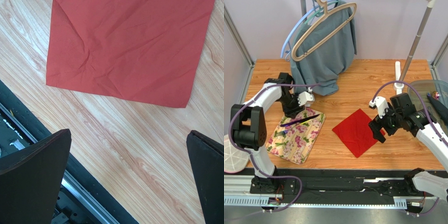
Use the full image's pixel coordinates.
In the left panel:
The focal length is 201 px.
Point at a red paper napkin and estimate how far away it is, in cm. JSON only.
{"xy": [128, 46], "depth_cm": 26.6}
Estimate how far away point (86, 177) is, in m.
0.331
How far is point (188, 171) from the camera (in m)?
0.312
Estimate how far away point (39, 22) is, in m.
0.266
